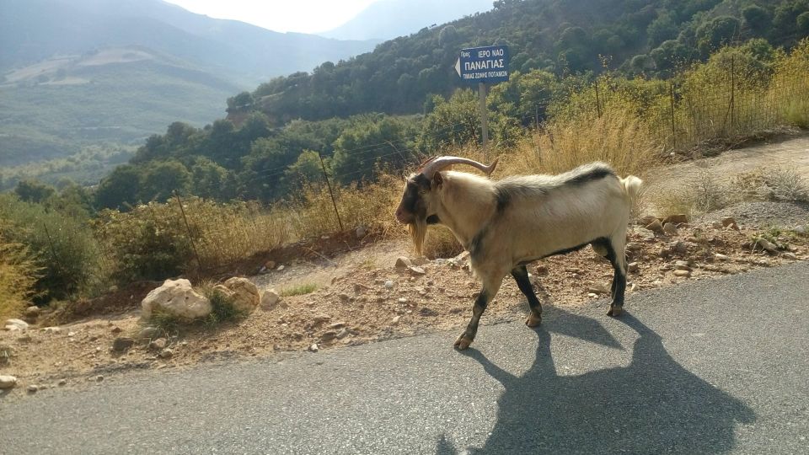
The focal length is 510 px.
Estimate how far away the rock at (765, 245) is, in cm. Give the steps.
Edges: (755, 238), (778, 251)
Real size ≈ 29.5 cm
Apparent size = sqrt((778 - 755)^2 + (251 - 238)^2) = 26 px
Depth = focal length * real size / apparent size = 510 * 29.5 / 26 = 578.7 cm
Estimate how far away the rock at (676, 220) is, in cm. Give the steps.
Edges: (662, 220), (688, 220)
Real size ≈ 35.3 cm
Apparent size = 688 - 662 = 26 px
Depth = focal length * real size / apparent size = 510 * 35.3 / 26 = 692.4 cm
